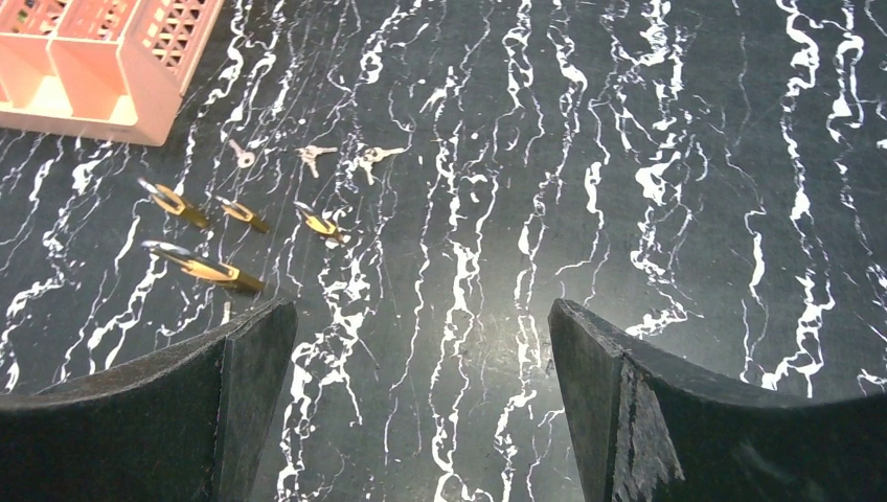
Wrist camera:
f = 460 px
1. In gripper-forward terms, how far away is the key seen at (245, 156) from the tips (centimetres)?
Looks like 31.4 centimetres.
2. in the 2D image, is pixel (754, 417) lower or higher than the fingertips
In the 2D image, pixel (754, 417) appears lower than the fingertips.
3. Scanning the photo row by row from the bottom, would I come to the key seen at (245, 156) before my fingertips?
No.
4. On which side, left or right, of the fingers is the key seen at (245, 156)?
Hmm, left.
